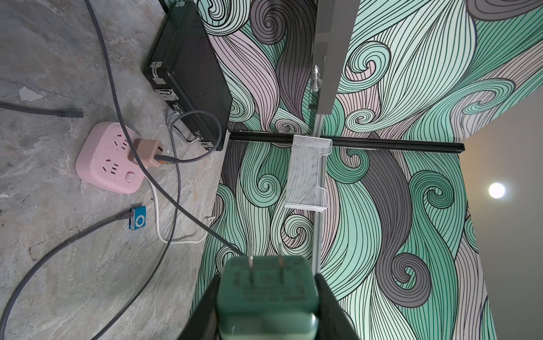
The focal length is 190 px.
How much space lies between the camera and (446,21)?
0.40m

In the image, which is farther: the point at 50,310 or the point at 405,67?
the point at 405,67

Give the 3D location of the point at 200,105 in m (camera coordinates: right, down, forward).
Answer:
(-0.168, -0.157, 0.473)

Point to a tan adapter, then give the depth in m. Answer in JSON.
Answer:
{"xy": [147, 153], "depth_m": 0.321}

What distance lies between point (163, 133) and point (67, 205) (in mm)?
222

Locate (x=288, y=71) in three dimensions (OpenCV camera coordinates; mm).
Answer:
(64, -290, 576)

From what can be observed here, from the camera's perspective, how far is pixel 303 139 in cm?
76.0

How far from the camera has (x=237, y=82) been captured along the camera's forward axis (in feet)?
2.11

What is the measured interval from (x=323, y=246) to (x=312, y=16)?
0.66 meters

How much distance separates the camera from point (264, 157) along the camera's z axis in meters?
0.85

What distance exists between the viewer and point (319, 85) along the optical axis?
1.383ft

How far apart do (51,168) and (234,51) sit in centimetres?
47.5

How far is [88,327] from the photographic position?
30.8cm

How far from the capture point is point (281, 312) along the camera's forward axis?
6.9 cm

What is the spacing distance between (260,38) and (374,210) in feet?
2.19

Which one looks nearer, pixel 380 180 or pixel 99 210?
pixel 99 210

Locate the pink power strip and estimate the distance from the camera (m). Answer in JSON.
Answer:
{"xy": [108, 159], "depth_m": 0.294}

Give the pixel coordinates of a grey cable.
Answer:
[67,243]

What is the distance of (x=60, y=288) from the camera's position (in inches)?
10.57

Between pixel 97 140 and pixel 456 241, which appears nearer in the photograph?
pixel 97 140

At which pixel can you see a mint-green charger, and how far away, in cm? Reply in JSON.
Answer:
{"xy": [266, 300], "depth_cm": 7.1}
